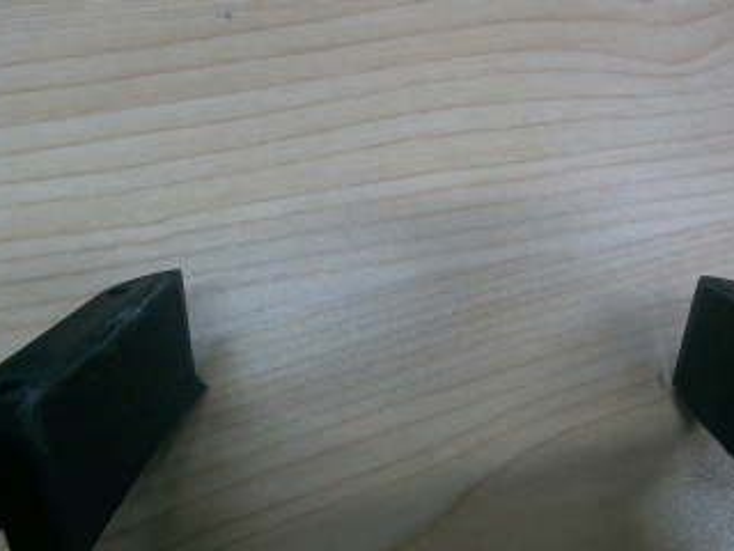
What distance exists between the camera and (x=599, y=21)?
13.3cm

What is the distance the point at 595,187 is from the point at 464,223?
0.032 meters

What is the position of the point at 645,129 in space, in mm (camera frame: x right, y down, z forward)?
(68, -35, 118)

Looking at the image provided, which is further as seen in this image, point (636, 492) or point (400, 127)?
point (400, 127)

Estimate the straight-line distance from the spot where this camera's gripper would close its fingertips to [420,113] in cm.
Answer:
4.8

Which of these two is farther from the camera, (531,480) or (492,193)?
(492,193)

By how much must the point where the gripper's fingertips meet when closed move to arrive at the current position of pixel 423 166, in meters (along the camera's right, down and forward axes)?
(-0.001, -0.033, 0.003)

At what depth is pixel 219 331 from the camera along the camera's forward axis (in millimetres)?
102

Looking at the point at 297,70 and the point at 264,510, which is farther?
the point at 297,70

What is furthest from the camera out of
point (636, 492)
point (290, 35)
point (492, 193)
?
point (290, 35)

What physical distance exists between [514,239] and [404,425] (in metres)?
0.046

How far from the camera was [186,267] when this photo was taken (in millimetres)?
107

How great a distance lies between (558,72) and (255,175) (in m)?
0.081

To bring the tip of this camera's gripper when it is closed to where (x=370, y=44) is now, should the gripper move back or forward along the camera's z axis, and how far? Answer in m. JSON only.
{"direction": "forward", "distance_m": 0.019}

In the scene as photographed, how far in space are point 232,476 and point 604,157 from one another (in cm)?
10.5

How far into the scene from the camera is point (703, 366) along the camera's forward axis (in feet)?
0.253

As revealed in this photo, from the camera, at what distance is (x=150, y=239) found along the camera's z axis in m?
0.111

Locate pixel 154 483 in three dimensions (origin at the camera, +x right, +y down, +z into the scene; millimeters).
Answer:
(-38, 37, 90)

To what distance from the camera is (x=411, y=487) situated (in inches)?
3.47

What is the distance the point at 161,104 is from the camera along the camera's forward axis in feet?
0.414

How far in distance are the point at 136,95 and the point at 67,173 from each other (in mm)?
26

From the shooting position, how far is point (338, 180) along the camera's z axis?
0.115m

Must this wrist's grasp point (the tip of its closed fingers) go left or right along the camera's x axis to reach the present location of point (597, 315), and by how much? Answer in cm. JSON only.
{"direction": "right", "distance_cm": 3.3}

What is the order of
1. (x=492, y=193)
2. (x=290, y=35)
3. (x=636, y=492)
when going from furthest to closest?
(x=290, y=35)
(x=492, y=193)
(x=636, y=492)

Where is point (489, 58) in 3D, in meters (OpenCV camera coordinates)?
(0.032, -0.057, 0.129)

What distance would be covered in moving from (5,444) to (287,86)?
3.93 inches

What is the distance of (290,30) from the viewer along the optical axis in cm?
13.5
